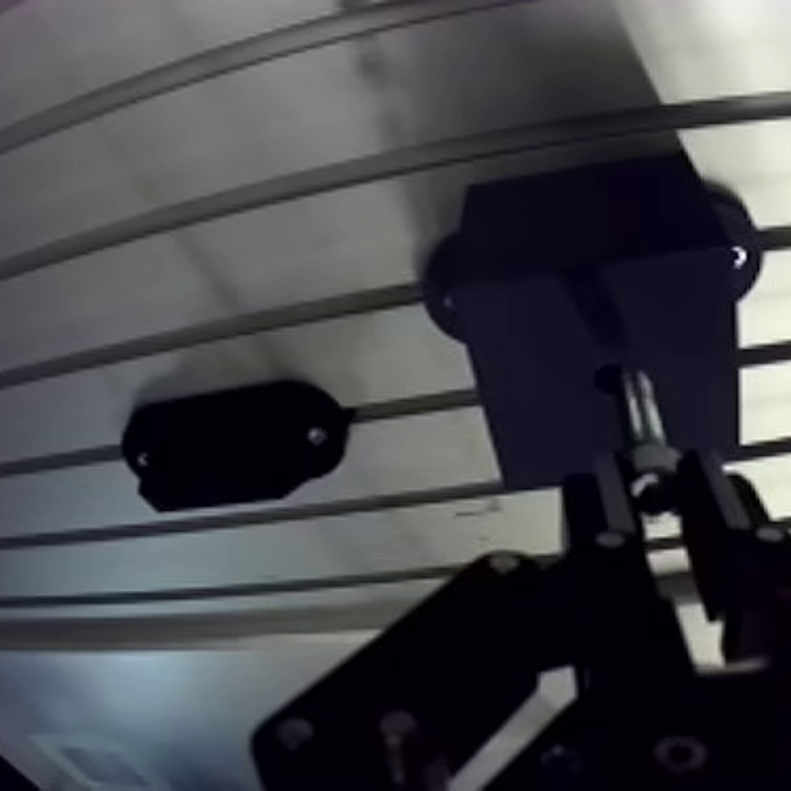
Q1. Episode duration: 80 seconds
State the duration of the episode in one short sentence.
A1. The episode lasts 80 seconds.

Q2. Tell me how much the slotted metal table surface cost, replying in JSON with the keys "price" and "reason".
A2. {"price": null, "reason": "The price can't be determined from a photo."}

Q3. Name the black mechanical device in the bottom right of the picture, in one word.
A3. Gripper

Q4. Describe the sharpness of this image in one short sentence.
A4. The image is somewhat blurry and lacks fine detail.

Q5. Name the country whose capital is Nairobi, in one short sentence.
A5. Nairobi is the capital of Kenya.

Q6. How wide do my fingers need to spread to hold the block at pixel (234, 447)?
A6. About 4.5 centimeters.

